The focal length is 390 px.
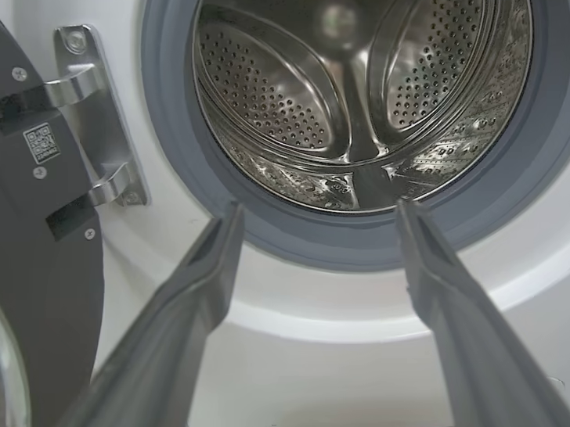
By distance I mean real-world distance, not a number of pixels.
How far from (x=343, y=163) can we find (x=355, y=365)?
1.361 feet

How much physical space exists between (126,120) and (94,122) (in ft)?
0.072

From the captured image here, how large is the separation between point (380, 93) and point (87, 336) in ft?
1.898

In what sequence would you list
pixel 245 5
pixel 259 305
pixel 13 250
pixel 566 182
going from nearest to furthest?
pixel 13 250 < pixel 566 182 < pixel 259 305 < pixel 245 5

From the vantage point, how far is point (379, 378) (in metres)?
0.451

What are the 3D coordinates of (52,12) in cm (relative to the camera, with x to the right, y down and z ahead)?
(-15.3, -13.2, 26.1)

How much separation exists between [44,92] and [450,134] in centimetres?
60.0

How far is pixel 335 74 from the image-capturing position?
0.666 m

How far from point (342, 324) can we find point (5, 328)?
31.7 cm

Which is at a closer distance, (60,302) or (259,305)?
(60,302)

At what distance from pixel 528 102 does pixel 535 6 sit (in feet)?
0.269

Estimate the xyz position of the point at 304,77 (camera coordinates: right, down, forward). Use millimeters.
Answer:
(33, -240, 672)

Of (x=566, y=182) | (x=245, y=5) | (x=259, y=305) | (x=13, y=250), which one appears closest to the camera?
(x=13, y=250)

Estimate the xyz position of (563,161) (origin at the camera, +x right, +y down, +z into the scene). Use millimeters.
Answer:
(233, -43, 300)

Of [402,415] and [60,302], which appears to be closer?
[60,302]

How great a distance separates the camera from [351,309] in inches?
16.30

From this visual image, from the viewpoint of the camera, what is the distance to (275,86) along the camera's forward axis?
2.250 feet

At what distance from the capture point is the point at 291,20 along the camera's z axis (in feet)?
2.032

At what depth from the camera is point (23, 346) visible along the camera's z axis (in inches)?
10.16

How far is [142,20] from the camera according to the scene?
264mm

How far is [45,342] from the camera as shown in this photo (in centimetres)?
27.4

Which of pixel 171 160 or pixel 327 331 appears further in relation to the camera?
pixel 327 331

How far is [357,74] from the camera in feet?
2.175
